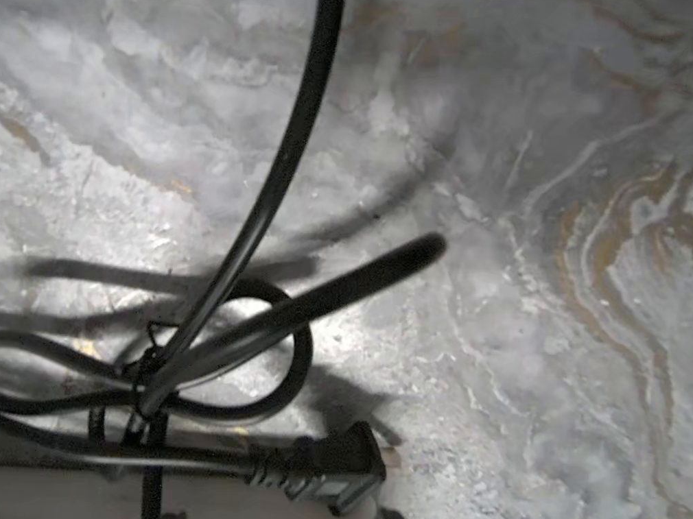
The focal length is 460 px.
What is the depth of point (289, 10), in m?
0.098
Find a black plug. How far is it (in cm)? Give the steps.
Pixel: (333, 471)
Edges: (304, 438), (325, 502)
Size in pixels = sqrt((325 - 304)**2 + (502 - 438)**2) = 67 px
Actual size ~ 2.0 cm
Depth = focal length * actual size / size in pixels = 460 * 2.0 / 67 = 13.7 cm
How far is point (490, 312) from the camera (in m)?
0.125
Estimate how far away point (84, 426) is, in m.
0.165
